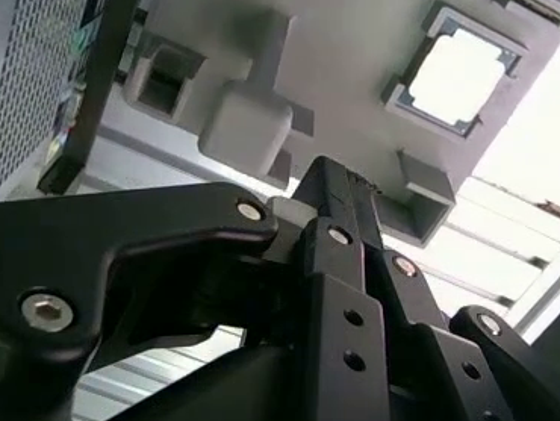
(1) distance from camera to the spot at (47, 293)? Measure in cm.
Solution: 7.4 centimeters
(2) Let me know the depth of the spot at (362, 335). Measure in cm.
Solution: 8.9 centimeters
(3) How far into the scene is the spot at (300, 197), counting from the camera? Measure in cm.
Solution: 15.3 centimeters
